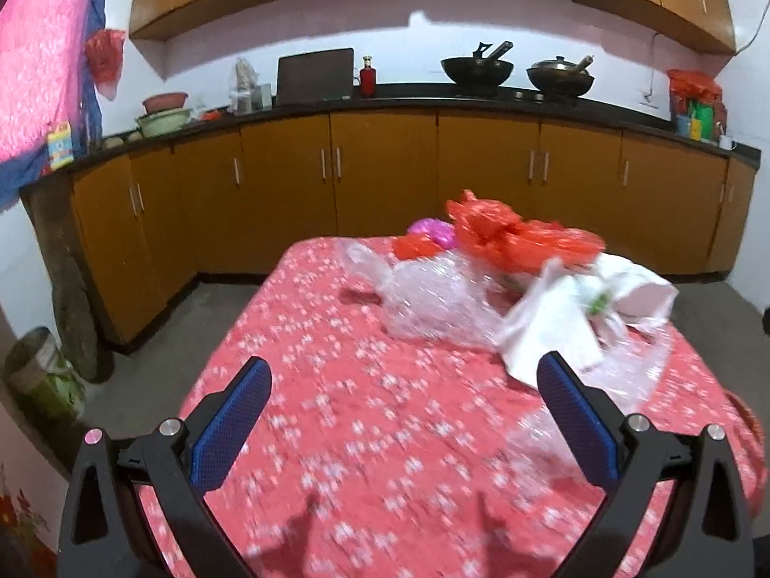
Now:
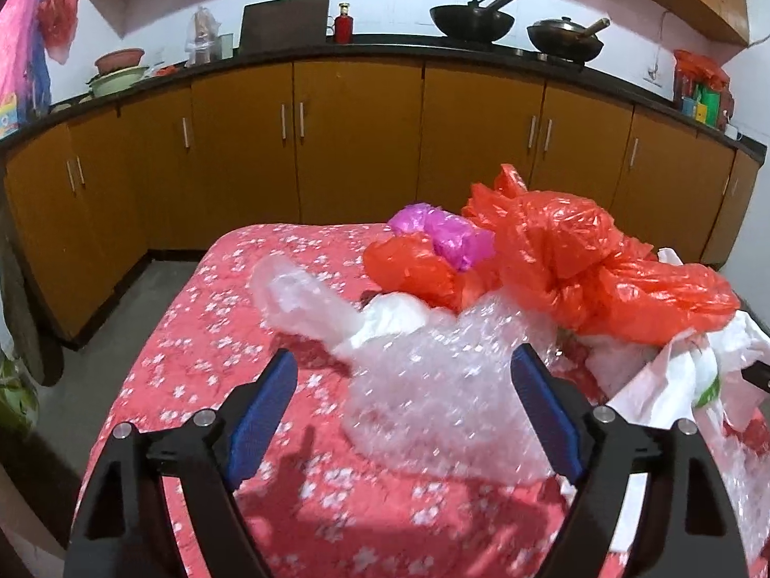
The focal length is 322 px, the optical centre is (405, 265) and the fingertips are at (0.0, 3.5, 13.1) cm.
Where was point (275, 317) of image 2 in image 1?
[350, 267]
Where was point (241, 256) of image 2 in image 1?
[314, 255]
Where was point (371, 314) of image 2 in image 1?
[396, 270]
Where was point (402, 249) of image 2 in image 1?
[414, 239]
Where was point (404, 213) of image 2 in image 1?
[417, 224]
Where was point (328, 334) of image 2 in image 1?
[373, 277]
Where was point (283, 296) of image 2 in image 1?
[354, 256]
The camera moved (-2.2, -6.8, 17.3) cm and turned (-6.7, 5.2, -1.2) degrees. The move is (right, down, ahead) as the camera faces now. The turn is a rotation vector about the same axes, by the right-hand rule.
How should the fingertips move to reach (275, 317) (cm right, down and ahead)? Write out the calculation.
Same point in image 1: (350, 267)
Lens distortion: small
Without the rotation = (350, 267) rotated by (6.7, -5.2, 1.2) degrees = (319, 227)
Parallax in y = 227 - 317 = -90 px
Pixels from centre = 227 - 265 = -38 px
Depth = (focal length * move down - pixels from centre * move ahead) / parallax = (322 * (-6.8) - (-38) * 17.3) / (-90) = (-2189.6 - (-657.4)) / (-90) = -1532.2 / (-90) = 17.0 cm
Right of the camera: about -7.4 cm
Down from the camera: about 2.9 cm
From the fingertips = (right, down, depth) - fingertips = (-7.4, 2.9, 17.0) - (0.0, 3.5, 13.1) = (-7.4, -0.6, 3.9) cm
Between the fingers? no
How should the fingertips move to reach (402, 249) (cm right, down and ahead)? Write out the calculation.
Same point in image 1: (414, 239)
Lens distortion: small
Without the rotation = (414, 239) rotated by (6.7, -5.2, 1.2) degrees = (386, 200)
Parallax in y = 200 - 249 = -49 px
Pixels from centre = 200 - 265 = -65 px
Depth = (focal length * move down - pixels from centre * move ahead) / parallax = (322 * (-6.8) - (-65) * 17.3) / (-49) = (-2189.6 - (-1124.5)) / (-49) = -1065.1 / (-49) = 21.7 cm
Right of the camera = (x - centre x) * depth / focal length = (402 - 405) * 21.7 / 322 = -0.2 cm
Down from the camera = (y - centre y) * depth / focal length = (249 - 265) * 21.7 / 322 = -1.1 cm
From the fingertips = (right, down, depth) - fingertips = (-0.2, -1.1, 21.7) - (0.0, 3.5, 13.1) = (-0.2, -4.6, 8.6) cm
Between the fingers? no
